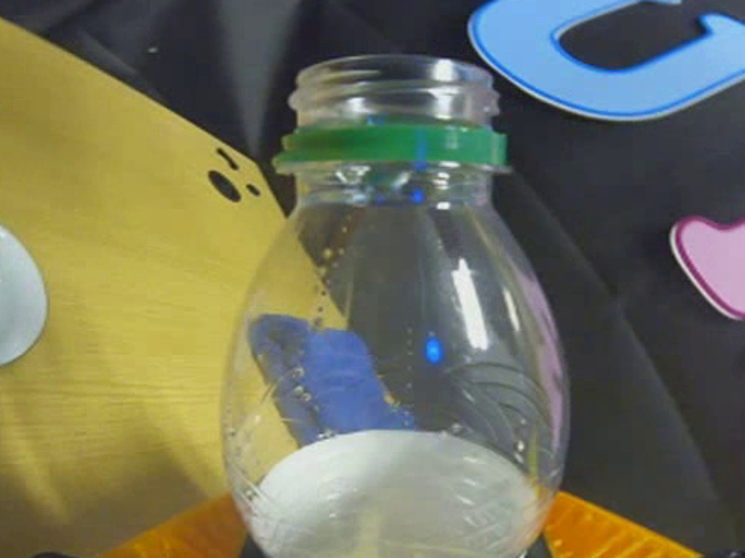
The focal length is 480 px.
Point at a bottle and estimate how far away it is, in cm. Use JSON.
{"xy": [393, 390], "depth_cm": 7.7}
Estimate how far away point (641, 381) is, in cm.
44.2
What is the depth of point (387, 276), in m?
0.076
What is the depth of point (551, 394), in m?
0.084
